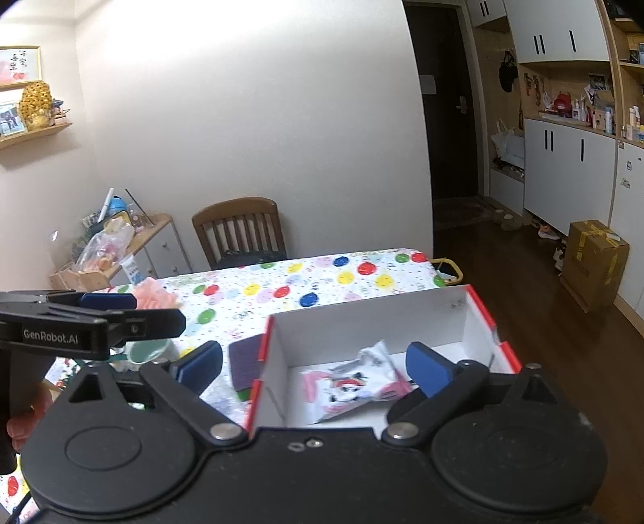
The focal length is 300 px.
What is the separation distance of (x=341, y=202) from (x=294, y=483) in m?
1.368

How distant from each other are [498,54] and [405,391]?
10.529ft

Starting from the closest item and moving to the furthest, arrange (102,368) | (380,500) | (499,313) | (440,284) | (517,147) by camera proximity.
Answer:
(380,500)
(102,368)
(440,284)
(499,313)
(517,147)

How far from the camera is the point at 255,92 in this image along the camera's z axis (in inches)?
43.33

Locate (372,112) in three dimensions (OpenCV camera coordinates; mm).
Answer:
(244, -699, 1145)

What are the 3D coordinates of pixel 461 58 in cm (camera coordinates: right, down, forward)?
(142.7, -211.7, 211.1)

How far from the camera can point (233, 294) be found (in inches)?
26.46

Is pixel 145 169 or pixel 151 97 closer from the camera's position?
pixel 151 97

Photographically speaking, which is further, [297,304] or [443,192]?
[443,192]

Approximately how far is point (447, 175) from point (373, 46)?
203.9cm

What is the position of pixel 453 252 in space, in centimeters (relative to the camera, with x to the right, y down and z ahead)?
(101.0, -15.9, 203.6)

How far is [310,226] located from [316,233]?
0.139 ft

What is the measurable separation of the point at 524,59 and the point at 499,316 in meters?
1.933

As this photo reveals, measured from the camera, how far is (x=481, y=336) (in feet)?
1.065

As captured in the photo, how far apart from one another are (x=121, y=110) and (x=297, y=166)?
0.952 meters

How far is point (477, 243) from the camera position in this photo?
2.090m

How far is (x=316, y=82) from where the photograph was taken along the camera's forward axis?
3.548 feet

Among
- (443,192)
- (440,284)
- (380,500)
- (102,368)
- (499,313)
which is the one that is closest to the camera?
(380,500)

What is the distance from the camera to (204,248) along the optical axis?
4.664 ft

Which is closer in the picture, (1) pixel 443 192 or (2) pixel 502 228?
(2) pixel 502 228

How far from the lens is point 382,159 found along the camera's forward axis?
1.251 meters

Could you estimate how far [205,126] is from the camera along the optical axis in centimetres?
116.7

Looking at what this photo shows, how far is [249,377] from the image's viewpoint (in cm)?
40.8
